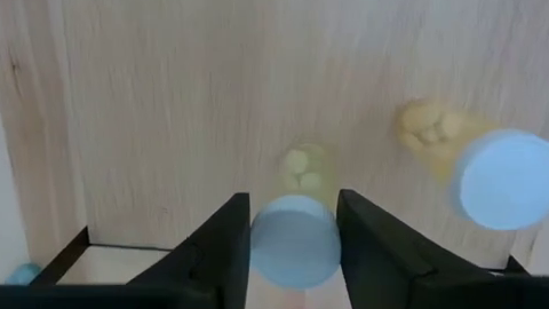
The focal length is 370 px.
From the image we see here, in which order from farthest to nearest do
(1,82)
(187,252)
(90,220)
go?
(1,82)
(90,220)
(187,252)

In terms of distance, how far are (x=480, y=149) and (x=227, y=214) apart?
0.223 ft

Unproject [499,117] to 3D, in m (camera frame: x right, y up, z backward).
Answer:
(0.092, 0.015, -0.157)

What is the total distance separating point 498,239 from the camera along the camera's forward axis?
0.176m

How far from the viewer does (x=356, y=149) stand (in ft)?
0.526

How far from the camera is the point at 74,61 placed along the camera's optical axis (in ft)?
0.495

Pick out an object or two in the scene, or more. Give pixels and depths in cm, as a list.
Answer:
- small medicine bottle (304, 177): 16.4 cm

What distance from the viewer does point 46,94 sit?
0.197 meters

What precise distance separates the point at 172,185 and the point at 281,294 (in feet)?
0.377

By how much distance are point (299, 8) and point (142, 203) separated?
0.110 metres

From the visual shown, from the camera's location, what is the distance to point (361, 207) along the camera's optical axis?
0.306 feet

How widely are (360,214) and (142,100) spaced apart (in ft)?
0.354

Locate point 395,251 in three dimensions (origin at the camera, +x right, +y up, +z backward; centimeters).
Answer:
(2.3, -1.8, -7.2)

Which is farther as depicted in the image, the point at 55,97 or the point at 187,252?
the point at 55,97

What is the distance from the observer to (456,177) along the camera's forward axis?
10.3 cm

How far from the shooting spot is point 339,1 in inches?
5.58

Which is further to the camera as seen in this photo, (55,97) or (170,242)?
(55,97)

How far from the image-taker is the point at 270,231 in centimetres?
9.5
